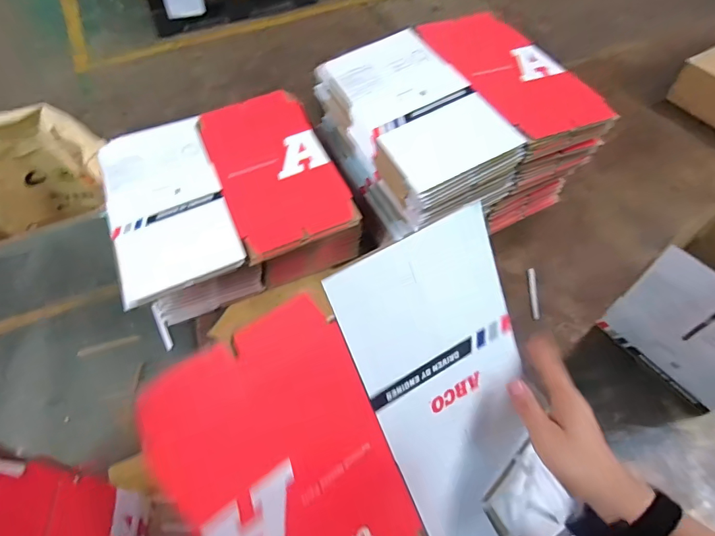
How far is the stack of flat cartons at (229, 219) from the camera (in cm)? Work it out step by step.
Endpoints: (121, 297), (348, 184)
Physical span ≈ 43.5 cm
Span in the image = √((348 − 121)² + (297 − 184)²) = 254 px
Focal length ≈ 430 px
Distance = focal length × physical span ÷ span in the image = 430 × 43.5 ÷ 254 = 73.6 cm
